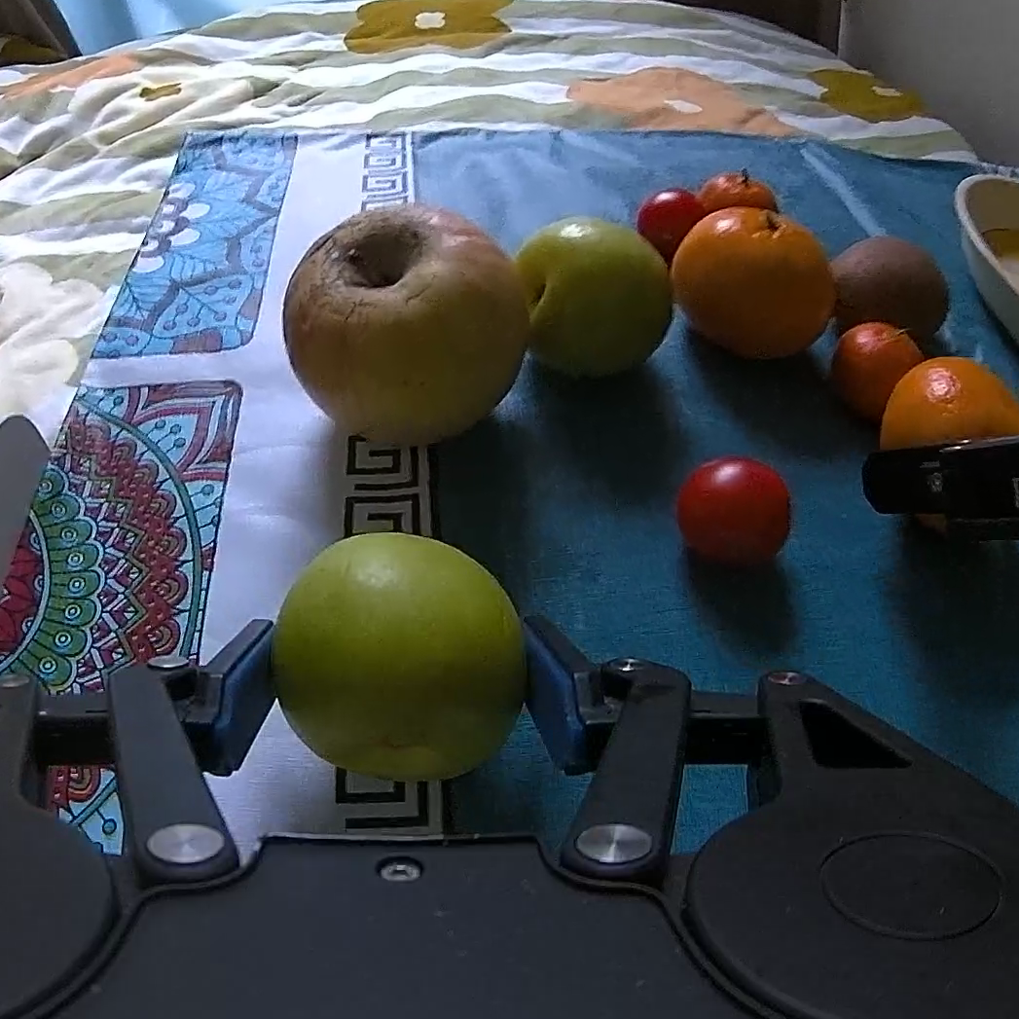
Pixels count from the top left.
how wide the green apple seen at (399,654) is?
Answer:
It's about 4.7 centimeters across.
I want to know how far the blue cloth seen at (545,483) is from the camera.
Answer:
That's 21.8 centimeters.
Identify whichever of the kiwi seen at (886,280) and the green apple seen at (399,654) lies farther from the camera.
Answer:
That would be the kiwi.
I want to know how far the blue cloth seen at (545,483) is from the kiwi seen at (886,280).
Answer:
It comes to 16.5 centimeters.
